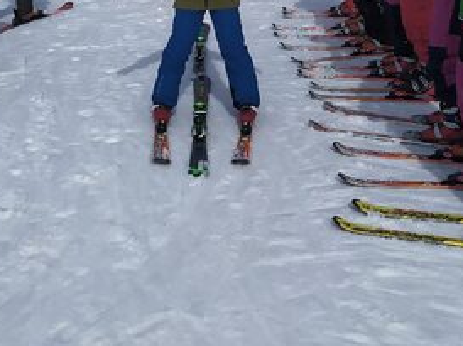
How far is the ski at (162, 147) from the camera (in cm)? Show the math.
Edge pixels: (161, 124), (161, 165)
Real size ≈ 30.1 cm
Size in the image = 165 - 124 = 41 px
Focal length ≈ 690 px
Distance = focal length · real size / size in the image = 690 · 30.1 / 41 = 506.6 cm
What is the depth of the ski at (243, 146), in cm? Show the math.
Edge pixels: (247, 121), (240, 166)
Real size ≈ 33.6 cm
Size in the image = √((247 - 240)² + (166 - 121)²) = 46 px
Distance = focal length · real size / size in the image = 690 · 33.6 / 46 = 504.0 cm
